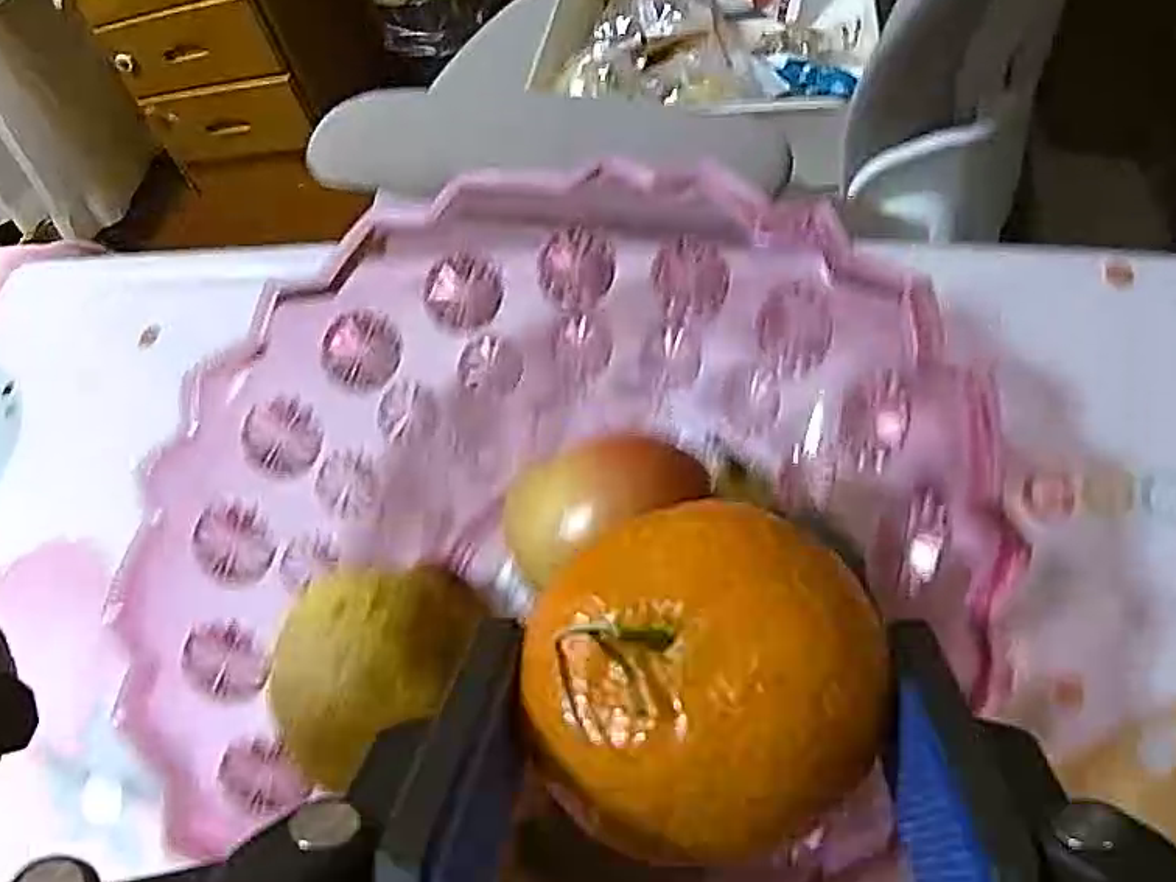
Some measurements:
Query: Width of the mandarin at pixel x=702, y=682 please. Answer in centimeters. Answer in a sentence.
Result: In reality, the mandarin at pixel x=702, y=682 is 4.1 cm wide.
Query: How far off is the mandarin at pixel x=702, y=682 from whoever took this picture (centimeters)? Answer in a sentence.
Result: The mandarin at pixel x=702, y=682 is at a depth of 9.5 cm.
